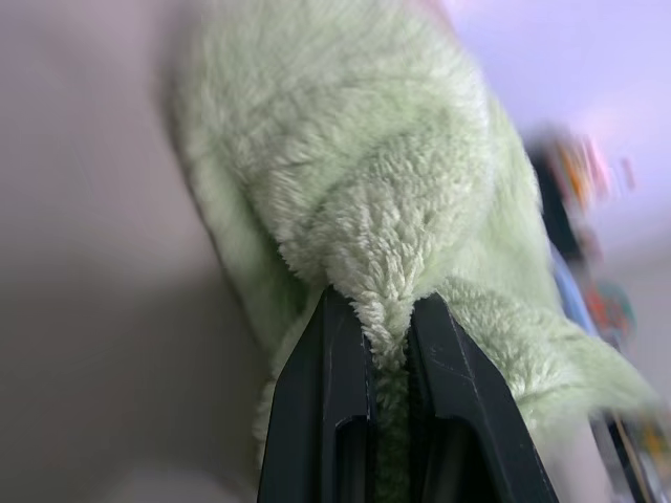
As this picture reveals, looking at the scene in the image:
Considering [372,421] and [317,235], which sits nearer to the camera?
[372,421]

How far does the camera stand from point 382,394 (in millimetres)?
72

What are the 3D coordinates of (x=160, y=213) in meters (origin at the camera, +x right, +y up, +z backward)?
(-0.038, 0.009, -0.089)

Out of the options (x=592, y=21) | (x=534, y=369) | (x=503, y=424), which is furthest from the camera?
(x=592, y=21)

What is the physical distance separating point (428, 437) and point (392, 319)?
0.064ft

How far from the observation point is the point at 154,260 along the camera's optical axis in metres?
0.09

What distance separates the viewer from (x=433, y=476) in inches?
2.54

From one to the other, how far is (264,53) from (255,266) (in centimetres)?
4.9

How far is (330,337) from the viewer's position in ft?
0.23

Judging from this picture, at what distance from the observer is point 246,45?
0.10 metres

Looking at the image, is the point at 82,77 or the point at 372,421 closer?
the point at 372,421

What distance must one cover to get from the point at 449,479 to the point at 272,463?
1.11 inches

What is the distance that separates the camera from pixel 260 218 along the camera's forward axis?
3.72 inches

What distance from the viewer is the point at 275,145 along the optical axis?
9.0cm

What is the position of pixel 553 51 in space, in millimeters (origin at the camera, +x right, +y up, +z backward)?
(448, 417, -841)

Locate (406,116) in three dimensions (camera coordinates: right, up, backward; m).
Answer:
(0.015, 0.030, -0.090)

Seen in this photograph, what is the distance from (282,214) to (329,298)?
23 millimetres

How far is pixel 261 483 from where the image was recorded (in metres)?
0.06

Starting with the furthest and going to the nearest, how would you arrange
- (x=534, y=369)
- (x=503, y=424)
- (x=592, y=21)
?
(x=592, y=21) > (x=534, y=369) > (x=503, y=424)

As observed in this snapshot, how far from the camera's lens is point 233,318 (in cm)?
9.6

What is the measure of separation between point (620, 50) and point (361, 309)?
1.07m

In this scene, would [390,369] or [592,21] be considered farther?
[592,21]
